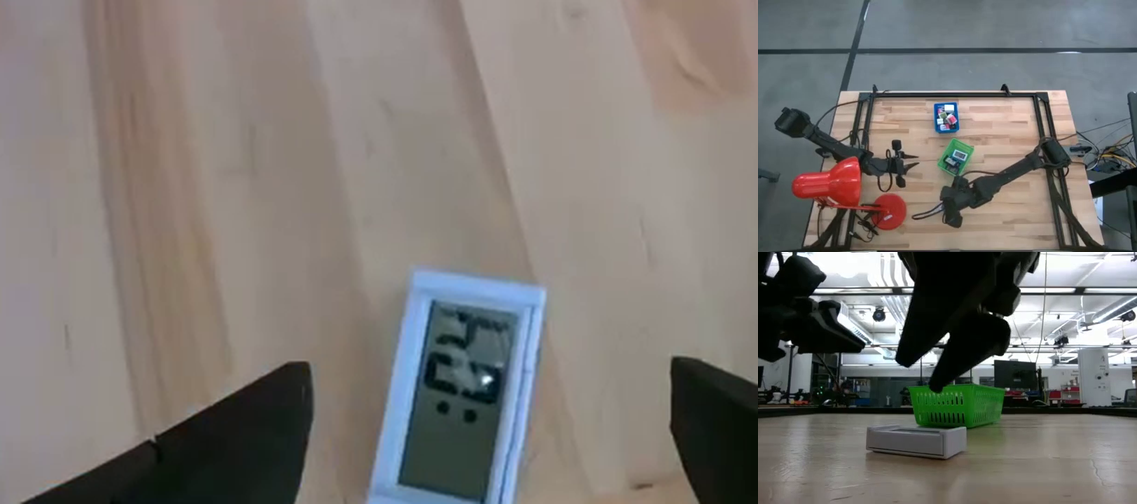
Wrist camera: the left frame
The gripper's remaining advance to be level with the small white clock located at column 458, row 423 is 3.0 cm.
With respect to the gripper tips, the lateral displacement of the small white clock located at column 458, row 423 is 0.8 cm to the left.
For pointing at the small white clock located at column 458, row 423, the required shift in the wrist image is down.
